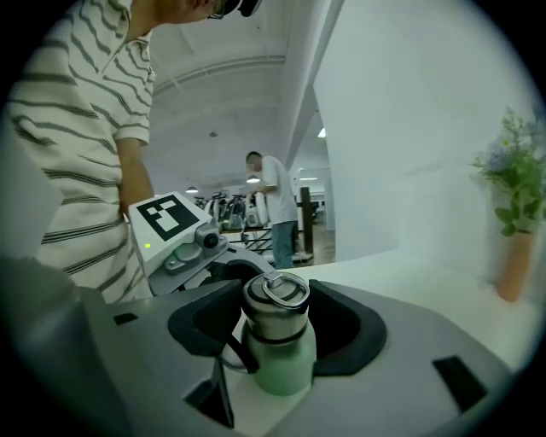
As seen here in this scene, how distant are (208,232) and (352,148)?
84.7 cm

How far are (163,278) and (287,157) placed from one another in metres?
3.301

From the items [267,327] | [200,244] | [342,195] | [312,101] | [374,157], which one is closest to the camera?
[267,327]

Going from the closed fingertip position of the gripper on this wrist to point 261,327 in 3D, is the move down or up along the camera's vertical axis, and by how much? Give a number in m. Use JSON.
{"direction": "down", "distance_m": 0.033}

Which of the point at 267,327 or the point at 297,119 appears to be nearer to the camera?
the point at 267,327

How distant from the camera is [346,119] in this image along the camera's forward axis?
0.610 metres

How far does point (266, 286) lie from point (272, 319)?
26 millimetres

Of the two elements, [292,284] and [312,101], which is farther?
[312,101]

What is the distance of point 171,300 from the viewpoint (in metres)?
0.054

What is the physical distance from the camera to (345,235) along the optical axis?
2.778 ft

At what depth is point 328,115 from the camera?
0.815m

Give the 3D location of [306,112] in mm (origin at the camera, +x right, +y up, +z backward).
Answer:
(418, 1363, -1356)

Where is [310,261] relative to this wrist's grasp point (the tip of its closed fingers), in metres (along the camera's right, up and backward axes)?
(0.668, -0.728, -2.098)

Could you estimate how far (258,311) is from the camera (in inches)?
3.22

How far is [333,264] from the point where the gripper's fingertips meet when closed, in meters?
0.353

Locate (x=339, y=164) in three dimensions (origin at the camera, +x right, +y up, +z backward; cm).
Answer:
(46.7, 38.8, -83.0)

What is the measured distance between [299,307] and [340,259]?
103.0 centimetres

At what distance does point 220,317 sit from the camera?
0.073 metres

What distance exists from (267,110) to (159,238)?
399.8 cm

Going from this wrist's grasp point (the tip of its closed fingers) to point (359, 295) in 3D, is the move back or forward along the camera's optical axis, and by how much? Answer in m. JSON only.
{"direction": "back", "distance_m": 0.040}

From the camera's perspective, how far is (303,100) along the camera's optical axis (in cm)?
114.4

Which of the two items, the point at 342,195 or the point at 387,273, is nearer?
the point at 387,273

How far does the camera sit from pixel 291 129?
1.941 metres

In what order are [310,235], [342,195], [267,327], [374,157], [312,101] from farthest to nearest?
[310,235], [312,101], [342,195], [374,157], [267,327]

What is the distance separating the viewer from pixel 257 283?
0.321 feet

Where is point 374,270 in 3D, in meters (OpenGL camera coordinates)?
(0.282, -0.148, -0.292)

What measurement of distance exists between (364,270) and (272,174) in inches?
48.70
